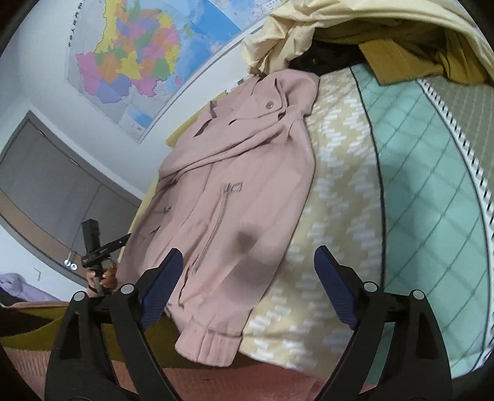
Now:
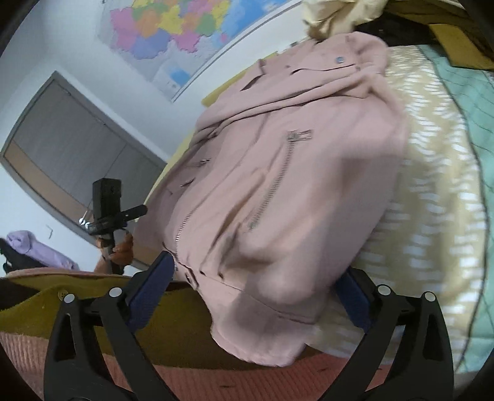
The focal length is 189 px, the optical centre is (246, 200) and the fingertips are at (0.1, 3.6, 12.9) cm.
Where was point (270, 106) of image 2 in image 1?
[213, 158]
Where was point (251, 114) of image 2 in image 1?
[199, 165]
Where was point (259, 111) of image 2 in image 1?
[205, 162]
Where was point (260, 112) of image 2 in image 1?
[206, 163]
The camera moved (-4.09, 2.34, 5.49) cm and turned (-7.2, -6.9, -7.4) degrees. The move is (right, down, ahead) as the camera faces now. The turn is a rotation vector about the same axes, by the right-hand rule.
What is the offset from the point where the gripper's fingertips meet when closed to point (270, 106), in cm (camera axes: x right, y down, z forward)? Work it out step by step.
Match in image 1: (213, 158)
Lens distortion: too large to triangulate
Estimated depth ≈ 21.9 cm
Right of the camera ≈ 3.0 cm
Down from the camera ≈ -12.0 cm
From the fingertips = (right, down, depth) - fingertips = (3.0, -12.0, 21.9) - (0.1, 3.6, 12.9) = (2.9, -15.6, 9.0) cm
Between the fingers? no
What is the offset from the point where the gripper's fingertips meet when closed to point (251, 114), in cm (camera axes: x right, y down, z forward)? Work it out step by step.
Match in image 1: (199, 165)
Lens distortion: too large to triangulate
Estimated depth ≈ 25.1 cm
Right of the camera ≈ 0.6 cm
Down from the camera ≈ -12.4 cm
From the fingertips = (right, down, depth) - fingertips = (0.6, -12.4, 25.1) - (0.1, 3.6, 12.9) = (0.5, -16.0, 12.2) cm
Between the fingers? no
